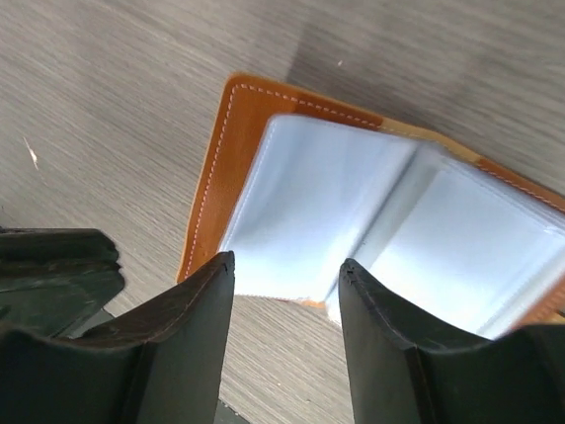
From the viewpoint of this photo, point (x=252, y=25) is 17 centimeters away.
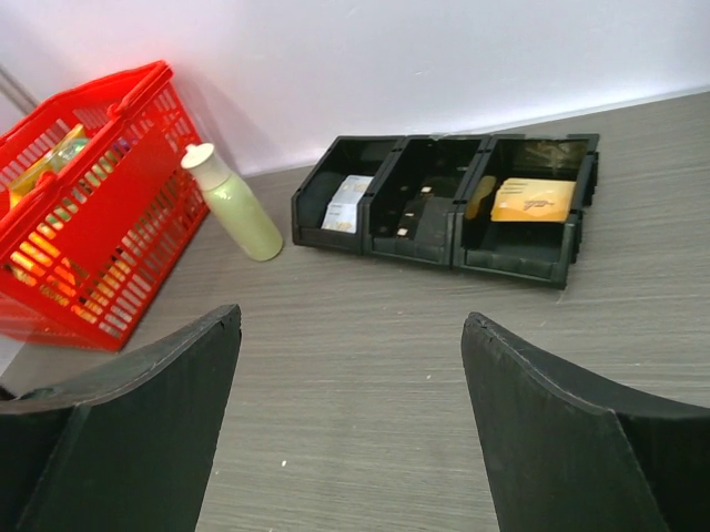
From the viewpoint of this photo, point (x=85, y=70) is 78 centimeters away.
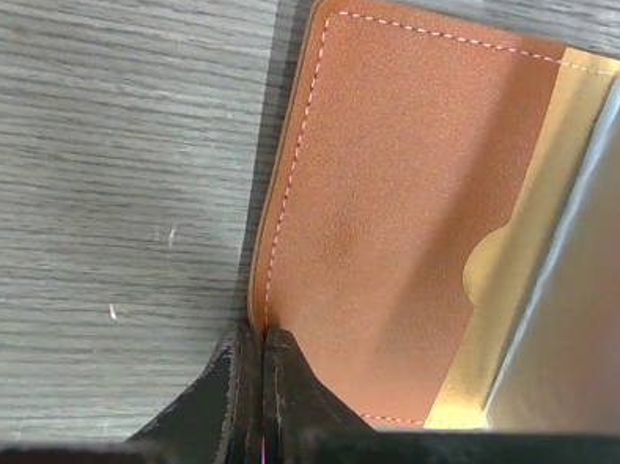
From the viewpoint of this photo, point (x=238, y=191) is 14 centimeters away.
